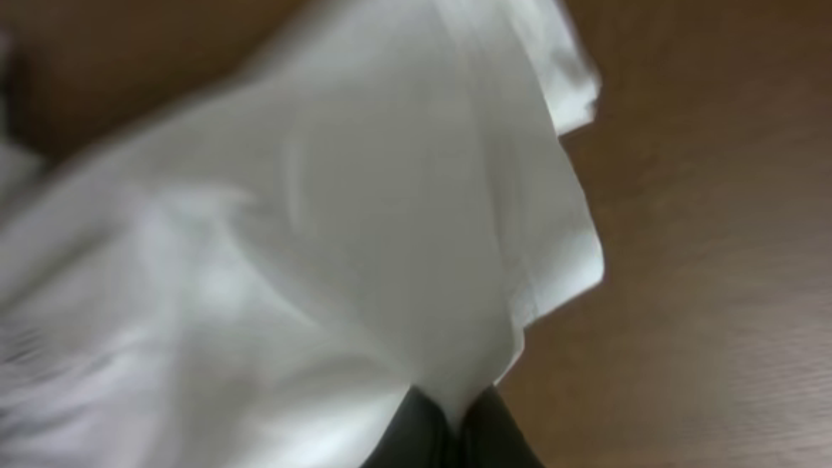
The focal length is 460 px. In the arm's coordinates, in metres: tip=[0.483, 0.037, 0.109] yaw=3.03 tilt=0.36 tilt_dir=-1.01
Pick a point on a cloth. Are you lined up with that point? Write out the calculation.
Cloth: at (299, 255)
Going straight down, the gripper lands at: (510, 258)
Offset right in the image: about -0.102 m
Offset up in the image: about -0.004 m
Image right, in the arm's axes = (cos(yaw), sin(yaw)) = (cos(3.03), sin(3.03)) = (-0.994, 0.111)
Image up, in the arm's axes = (-sin(yaw), cos(yaw)) = (-0.111, -0.994)
Move = offset right * image right + offset up * image up = -0.102 * (-0.994, 0.111) + (-0.004) * (-0.111, -0.994) = (0.102, -0.007) m
Goal = tip + move = (0.483, 0.037) + (0.102, -0.007) = (0.585, 0.030) m
Length of the move = sqrt(0.102^2 + (-0.007)^2) = 0.102 m
Lined up (within 0.02 m)? 0.102 >= 0.02, so no
